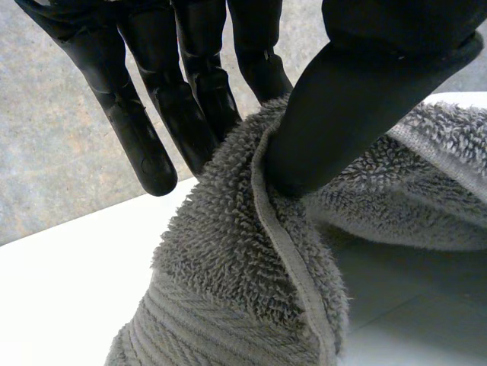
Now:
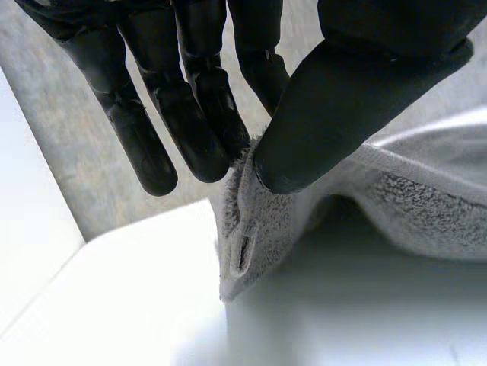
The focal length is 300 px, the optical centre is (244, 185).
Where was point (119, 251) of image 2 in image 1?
[4, 278]
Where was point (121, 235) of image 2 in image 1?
[11, 259]
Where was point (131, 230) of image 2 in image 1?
[23, 252]
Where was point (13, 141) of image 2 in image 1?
out of view
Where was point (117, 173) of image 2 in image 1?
[9, 190]
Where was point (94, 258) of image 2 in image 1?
out of view
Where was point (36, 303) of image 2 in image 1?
out of view
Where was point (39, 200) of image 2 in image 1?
out of view
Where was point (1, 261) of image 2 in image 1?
out of view
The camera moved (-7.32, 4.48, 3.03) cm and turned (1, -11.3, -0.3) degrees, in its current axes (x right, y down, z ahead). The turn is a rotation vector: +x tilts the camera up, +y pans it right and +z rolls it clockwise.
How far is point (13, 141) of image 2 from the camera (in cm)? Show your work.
Same point in image 1: out of view, so can't triangulate
Depth ≈ 52.6 cm
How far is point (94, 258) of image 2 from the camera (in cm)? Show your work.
Same point in image 1: out of view, so can't triangulate
Depth ≈ 52.1 cm
